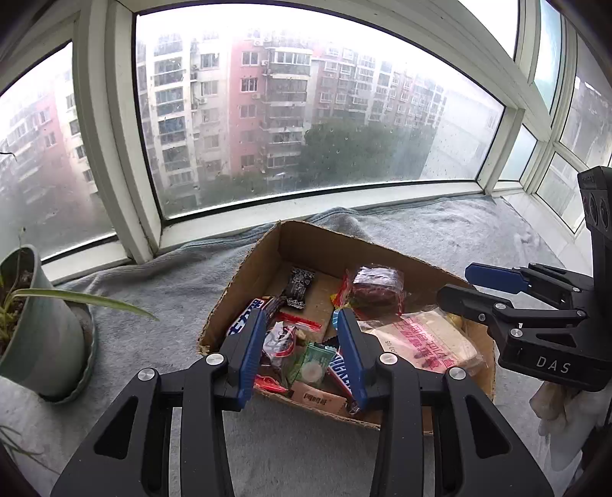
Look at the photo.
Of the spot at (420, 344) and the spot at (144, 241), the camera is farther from the spot at (144, 241).
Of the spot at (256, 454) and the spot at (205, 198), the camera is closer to the spot at (256, 454).
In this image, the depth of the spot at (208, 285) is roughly 10.1in.
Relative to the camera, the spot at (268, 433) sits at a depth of 6.3in.
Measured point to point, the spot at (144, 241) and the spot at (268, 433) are 10.0in apart.
